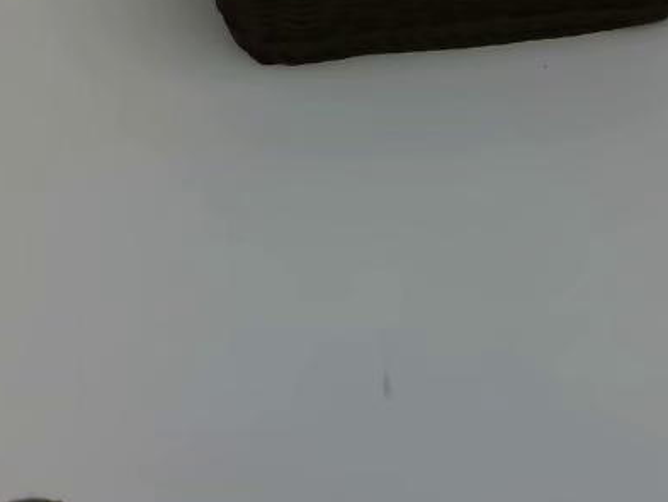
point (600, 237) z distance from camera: 47.1 centimeters
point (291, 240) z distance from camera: 46.8 centimeters
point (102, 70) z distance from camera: 53.2 centimeters
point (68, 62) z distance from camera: 53.6 centimeters
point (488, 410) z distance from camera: 41.6 centimeters
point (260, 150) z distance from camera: 50.1 centimeters
